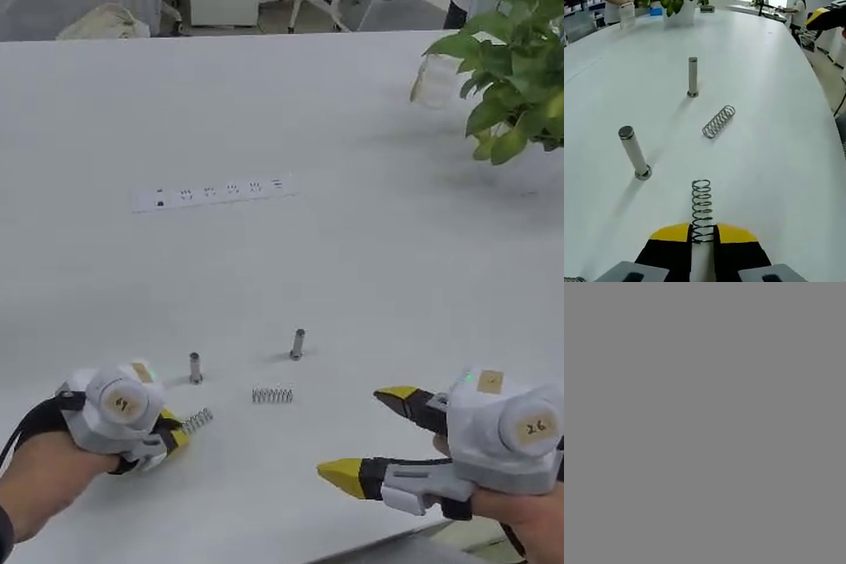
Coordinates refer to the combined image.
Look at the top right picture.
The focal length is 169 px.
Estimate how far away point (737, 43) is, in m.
0.432
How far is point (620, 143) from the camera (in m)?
0.175
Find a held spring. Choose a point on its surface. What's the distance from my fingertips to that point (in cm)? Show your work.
Where the fingertips would meet: pixel (710, 226), depth ≈ 11.6 cm
Held spring: pixel (703, 205), depth ≈ 13.8 cm
Forward = object depth − fingertip depth = 13.8 − 11.6 = 2.2 cm
Right of the fingertips ≈ -0.6 cm
Down from the fingertips ≈ -0.9 cm
Distance = √(forward² + right² + down²) = √(2.2² + (-0.6)² + (-0.9)²) = 2.5 cm
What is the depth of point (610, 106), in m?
0.217
